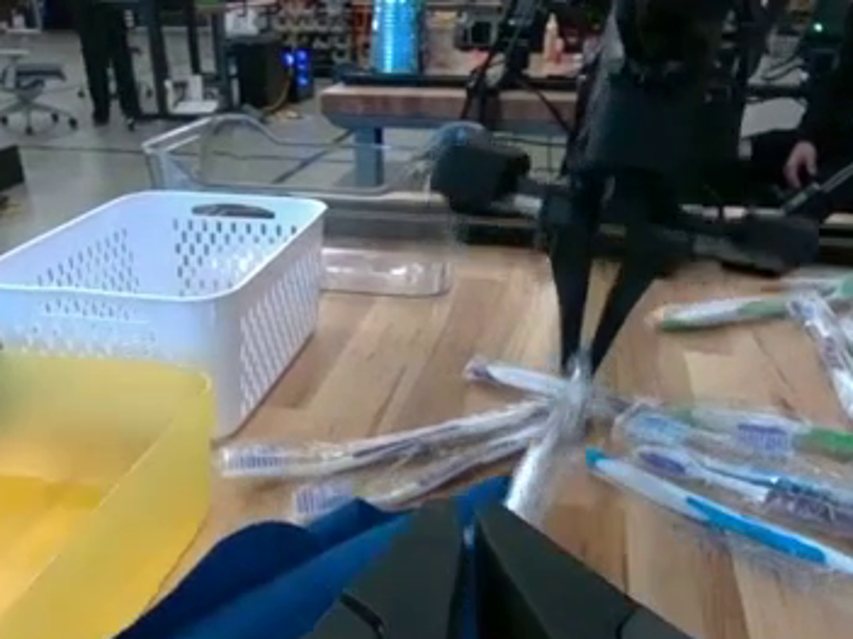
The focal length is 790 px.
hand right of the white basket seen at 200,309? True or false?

true

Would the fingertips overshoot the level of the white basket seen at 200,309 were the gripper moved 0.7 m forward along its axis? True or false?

true

